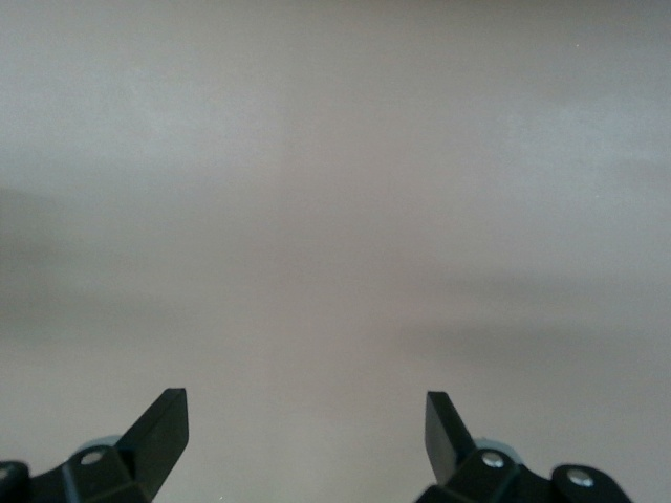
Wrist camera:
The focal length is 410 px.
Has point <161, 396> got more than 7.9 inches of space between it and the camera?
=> no
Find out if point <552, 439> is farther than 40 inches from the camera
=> no
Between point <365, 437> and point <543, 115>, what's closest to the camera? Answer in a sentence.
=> That would be point <543, 115>.
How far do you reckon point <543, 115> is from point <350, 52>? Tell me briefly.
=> Around 10 inches.
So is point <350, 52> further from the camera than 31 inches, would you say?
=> no
